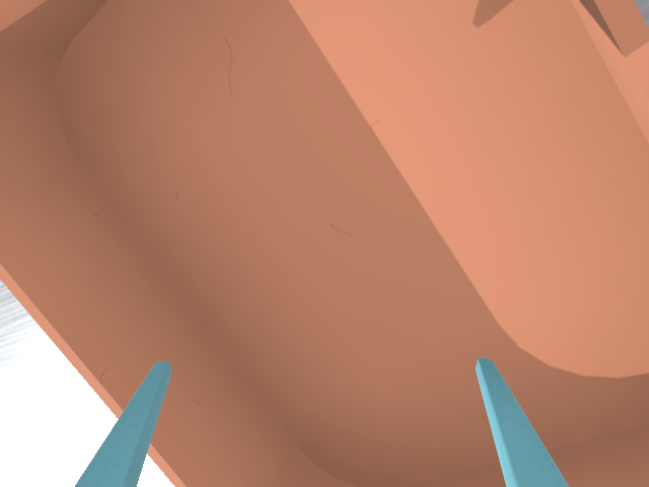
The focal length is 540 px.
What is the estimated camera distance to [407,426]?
153 millimetres

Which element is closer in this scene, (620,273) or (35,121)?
(620,273)

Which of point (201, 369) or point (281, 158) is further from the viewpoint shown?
point (201, 369)

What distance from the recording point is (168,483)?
20.4cm

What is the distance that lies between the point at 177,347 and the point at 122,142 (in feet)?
0.189

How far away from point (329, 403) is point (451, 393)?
0.037 m

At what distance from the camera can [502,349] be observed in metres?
0.133

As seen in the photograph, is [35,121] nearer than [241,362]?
Yes

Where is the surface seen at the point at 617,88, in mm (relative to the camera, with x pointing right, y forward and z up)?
(56, 103, 30)

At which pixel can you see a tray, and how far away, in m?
(339,227), 0.134 m

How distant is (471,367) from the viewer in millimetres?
138

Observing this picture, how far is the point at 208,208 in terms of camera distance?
144mm

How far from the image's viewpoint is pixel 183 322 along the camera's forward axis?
155 mm

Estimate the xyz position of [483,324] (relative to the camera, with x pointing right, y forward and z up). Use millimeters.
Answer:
(39, 132, -20)

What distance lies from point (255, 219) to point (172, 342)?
4.2 centimetres

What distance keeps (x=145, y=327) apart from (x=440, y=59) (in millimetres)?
99

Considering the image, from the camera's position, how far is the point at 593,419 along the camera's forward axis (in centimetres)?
13.3

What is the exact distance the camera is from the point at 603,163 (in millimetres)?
109
